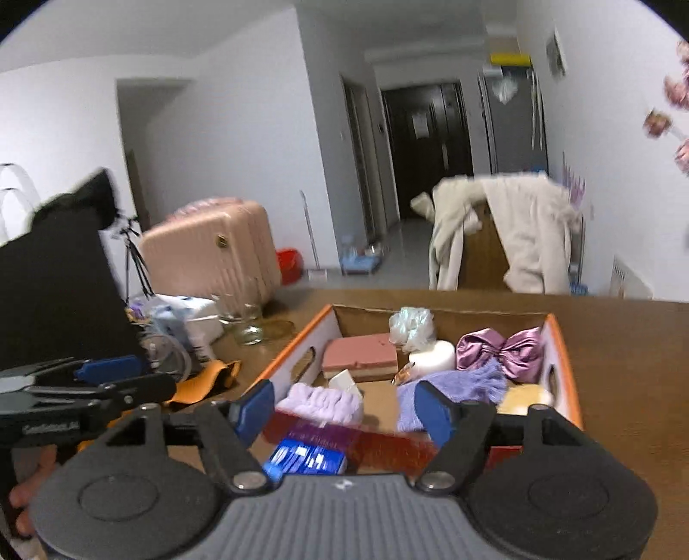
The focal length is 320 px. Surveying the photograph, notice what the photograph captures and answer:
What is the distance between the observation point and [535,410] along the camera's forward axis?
0.08 meters

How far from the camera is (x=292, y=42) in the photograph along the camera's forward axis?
2060 millimetres

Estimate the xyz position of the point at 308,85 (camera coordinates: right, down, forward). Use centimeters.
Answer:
(-32.5, -194.5, 224.9)

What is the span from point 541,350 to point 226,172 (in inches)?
129.26

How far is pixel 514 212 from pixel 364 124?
3.29m

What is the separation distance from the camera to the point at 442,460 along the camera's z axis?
6.4 centimetres

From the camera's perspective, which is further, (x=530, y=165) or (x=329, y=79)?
(x=329, y=79)

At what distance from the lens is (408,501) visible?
0.05 metres

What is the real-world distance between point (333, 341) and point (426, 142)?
14.610 ft

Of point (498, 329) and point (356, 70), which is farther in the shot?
point (356, 70)

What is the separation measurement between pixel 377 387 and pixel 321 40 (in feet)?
11.19

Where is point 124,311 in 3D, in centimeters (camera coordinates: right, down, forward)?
(-34.2, 0.0, 41.0)

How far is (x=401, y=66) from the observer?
11.519ft

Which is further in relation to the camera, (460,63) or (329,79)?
(460,63)

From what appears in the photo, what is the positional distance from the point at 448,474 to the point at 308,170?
2.90 meters

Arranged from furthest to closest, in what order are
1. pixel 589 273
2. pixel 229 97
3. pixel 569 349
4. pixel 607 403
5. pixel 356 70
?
pixel 356 70, pixel 229 97, pixel 589 273, pixel 569 349, pixel 607 403

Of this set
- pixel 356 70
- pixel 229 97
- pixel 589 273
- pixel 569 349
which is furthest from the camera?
pixel 356 70

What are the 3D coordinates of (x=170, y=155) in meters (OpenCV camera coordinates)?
(-2.041, -1.820, 3.009)

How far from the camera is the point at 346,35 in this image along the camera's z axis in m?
2.78

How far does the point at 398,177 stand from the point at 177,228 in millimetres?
4357

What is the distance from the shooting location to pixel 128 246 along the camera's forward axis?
83.58 inches

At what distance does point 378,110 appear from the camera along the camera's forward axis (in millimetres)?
3870

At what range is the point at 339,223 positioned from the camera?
295.8 centimetres
